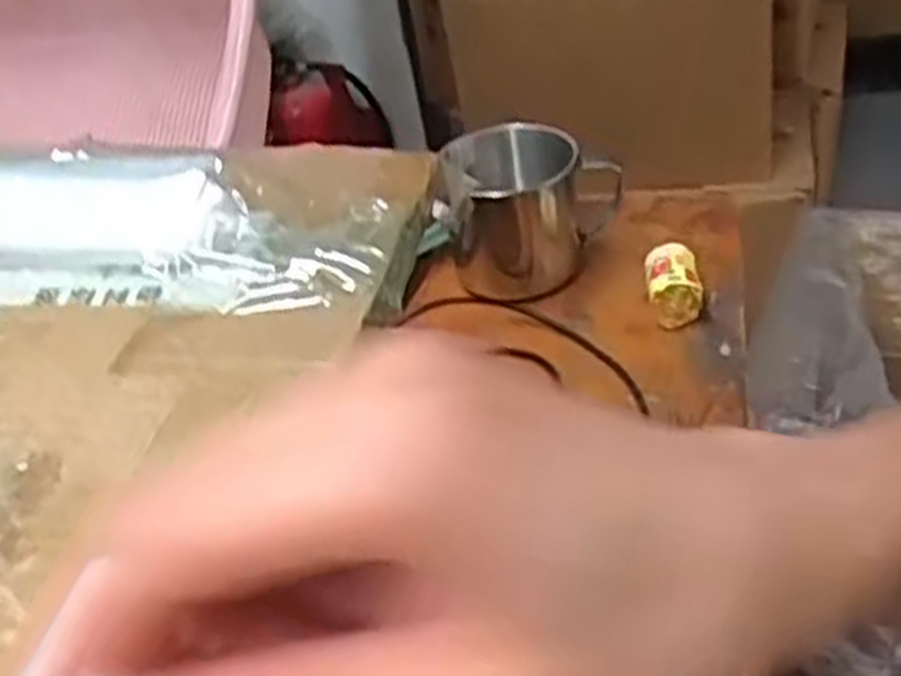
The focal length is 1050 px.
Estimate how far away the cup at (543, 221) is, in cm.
55.5
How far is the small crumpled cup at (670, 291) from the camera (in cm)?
51.7
